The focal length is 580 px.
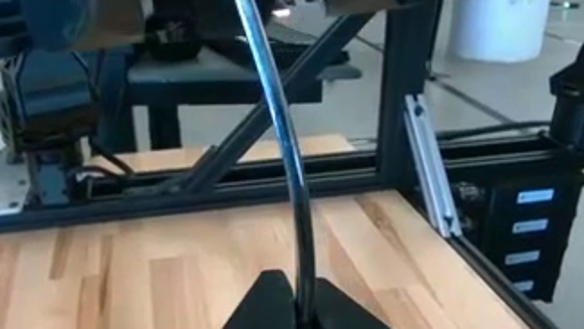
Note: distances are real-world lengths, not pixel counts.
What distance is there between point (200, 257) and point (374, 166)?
23.8cm

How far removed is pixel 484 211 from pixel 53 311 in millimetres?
462

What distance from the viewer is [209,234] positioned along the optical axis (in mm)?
539

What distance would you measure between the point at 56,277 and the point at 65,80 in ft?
0.58

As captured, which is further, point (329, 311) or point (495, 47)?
point (495, 47)

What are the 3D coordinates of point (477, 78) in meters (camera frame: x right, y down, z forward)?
(0.968, -0.451, 3.174)

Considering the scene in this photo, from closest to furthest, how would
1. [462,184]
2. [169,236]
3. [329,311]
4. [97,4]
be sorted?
[329,311], [97,4], [169,236], [462,184]

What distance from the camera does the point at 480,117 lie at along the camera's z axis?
2609 mm

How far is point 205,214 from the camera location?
1.874 feet

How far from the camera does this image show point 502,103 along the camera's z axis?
2.78 m

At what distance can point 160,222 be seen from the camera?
55.9 centimetres

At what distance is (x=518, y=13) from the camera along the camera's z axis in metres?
3.25

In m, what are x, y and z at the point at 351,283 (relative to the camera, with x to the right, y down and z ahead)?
(0.047, 0.096, 0.471)

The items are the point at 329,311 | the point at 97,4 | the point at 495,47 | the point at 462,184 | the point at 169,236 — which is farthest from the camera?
the point at 495,47

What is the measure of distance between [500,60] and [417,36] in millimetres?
3066

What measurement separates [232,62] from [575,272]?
1.36m

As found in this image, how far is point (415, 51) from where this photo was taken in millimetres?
577

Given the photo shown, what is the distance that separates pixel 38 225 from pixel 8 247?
37 millimetres

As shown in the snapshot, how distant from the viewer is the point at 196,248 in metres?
0.52

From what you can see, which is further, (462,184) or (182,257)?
(462,184)

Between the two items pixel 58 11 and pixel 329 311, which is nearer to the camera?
pixel 329 311

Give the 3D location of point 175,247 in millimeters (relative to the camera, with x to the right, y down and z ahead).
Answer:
(-106, 75, 517)

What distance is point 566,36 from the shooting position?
3761 mm
